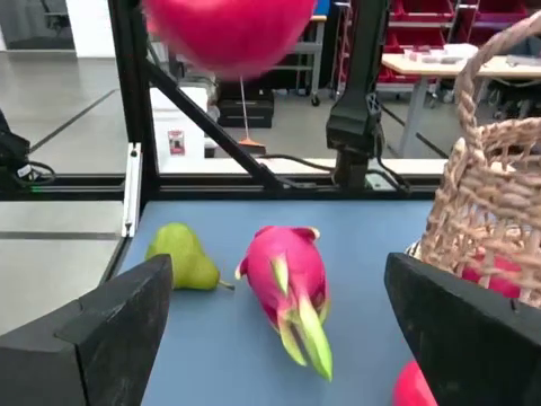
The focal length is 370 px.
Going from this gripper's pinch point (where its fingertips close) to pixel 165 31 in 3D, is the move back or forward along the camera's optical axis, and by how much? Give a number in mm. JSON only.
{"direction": "forward", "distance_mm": 69}

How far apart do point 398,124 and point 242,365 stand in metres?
3.51

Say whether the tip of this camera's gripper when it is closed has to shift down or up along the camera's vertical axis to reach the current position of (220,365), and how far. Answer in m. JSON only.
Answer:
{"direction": "down", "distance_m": 0.139}

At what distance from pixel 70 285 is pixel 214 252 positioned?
1396 mm

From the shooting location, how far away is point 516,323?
0.07 meters

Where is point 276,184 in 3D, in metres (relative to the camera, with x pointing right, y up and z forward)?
(0.009, 0.032, 0.630)

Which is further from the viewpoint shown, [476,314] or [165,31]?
[165,31]

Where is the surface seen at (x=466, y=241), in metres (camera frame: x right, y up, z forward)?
(0.151, -0.030, 0.294)

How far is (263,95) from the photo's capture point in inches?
143.61

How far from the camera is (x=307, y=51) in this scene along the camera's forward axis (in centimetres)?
368.5

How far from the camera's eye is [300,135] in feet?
10.73

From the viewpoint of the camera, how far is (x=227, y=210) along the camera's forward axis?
0.60m

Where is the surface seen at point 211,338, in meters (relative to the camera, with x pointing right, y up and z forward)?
(-0.062, -0.142, 0.375)

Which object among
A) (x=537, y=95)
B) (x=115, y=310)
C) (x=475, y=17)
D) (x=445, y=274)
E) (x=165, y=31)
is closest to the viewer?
(x=115, y=310)

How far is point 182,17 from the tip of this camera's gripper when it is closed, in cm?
13.0

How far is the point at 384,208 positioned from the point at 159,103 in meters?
1.84

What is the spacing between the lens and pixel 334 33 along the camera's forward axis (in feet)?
12.56

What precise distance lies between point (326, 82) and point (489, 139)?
12.805 feet

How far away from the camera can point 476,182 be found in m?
0.29

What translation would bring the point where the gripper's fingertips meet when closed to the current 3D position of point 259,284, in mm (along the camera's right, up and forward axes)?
(-14, -66, 269)

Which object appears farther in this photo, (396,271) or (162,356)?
(162,356)

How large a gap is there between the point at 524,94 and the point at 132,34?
3262mm

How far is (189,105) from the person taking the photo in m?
0.55

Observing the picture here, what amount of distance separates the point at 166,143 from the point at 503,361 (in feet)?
7.64

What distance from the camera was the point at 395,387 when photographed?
32.4cm

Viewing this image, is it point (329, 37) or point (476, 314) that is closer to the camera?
point (476, 314)

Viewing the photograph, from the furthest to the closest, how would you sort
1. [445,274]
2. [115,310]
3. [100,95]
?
[100,95], [445,274], [115,310]
